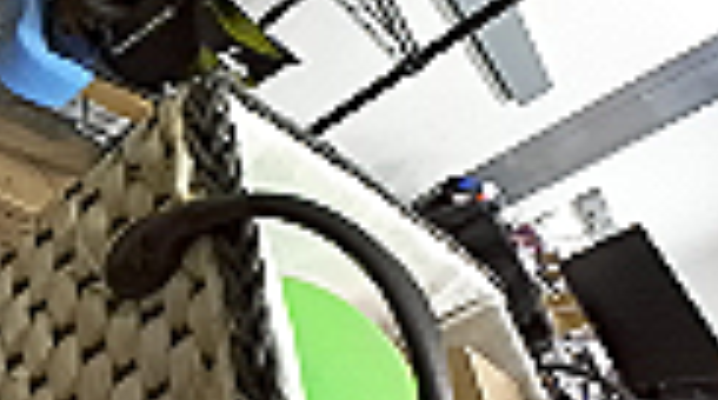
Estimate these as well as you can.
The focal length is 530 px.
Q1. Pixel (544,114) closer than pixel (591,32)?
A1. No.

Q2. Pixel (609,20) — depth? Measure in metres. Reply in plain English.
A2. 1.59 m, roughly.

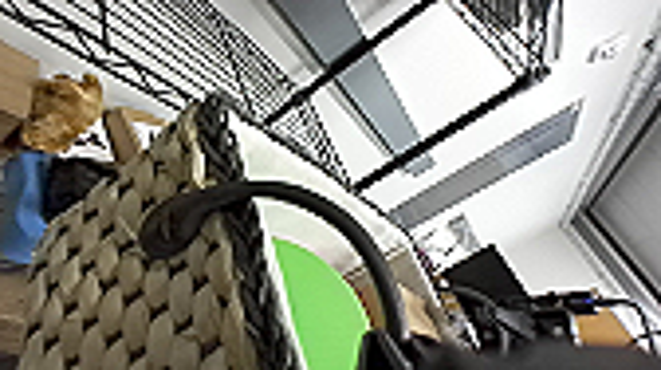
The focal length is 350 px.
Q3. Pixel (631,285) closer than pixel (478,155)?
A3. No.

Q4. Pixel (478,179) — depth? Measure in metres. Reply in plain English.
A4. 2.14 m, roughly.

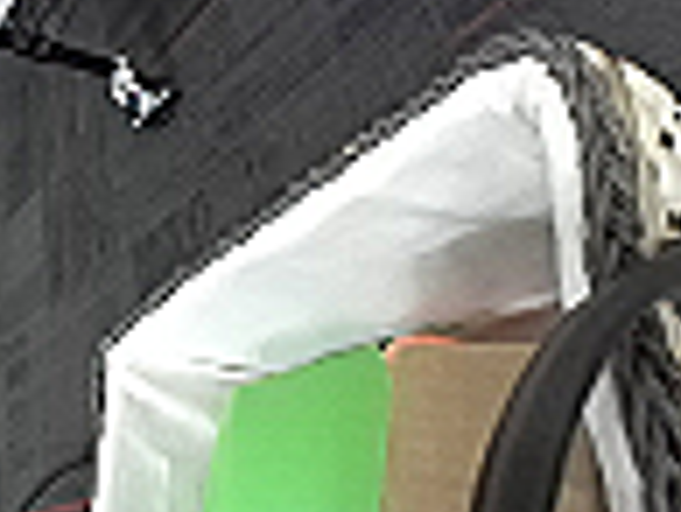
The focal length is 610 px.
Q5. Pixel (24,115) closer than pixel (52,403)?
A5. No.

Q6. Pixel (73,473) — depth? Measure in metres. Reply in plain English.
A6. 1.11 m, roughly.

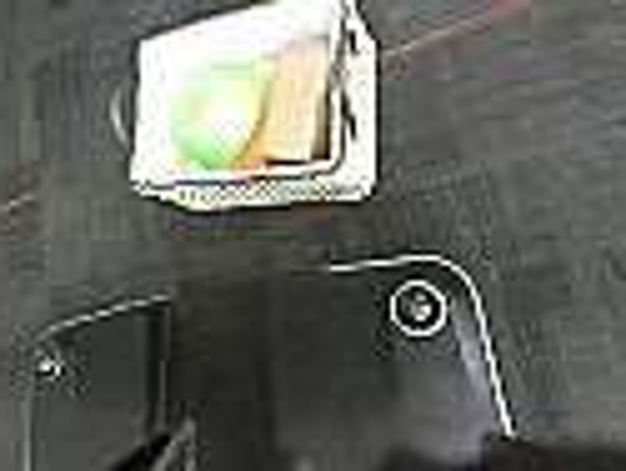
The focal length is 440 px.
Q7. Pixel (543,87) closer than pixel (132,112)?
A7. Yes.

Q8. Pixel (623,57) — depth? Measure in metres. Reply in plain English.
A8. 0.66 m, roughly.

